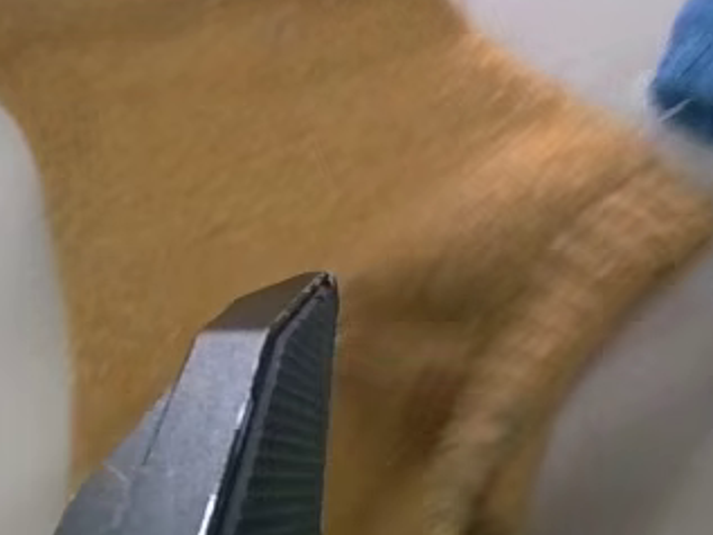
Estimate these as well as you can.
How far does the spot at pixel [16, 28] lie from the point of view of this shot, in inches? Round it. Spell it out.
six inches
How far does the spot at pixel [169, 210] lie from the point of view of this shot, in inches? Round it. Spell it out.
six inches
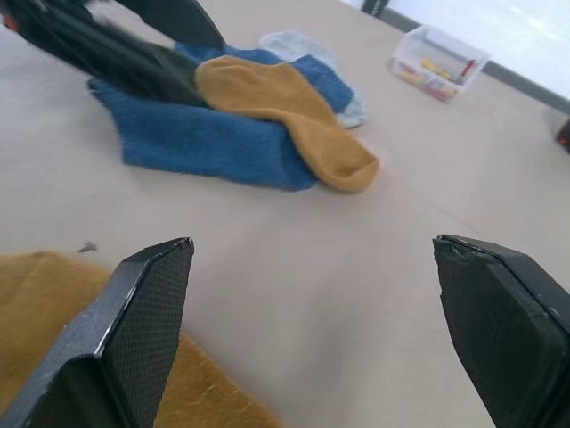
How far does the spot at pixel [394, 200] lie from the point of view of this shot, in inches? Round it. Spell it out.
eleven inches
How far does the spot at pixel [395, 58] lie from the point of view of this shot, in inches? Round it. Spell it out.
eighteen inches
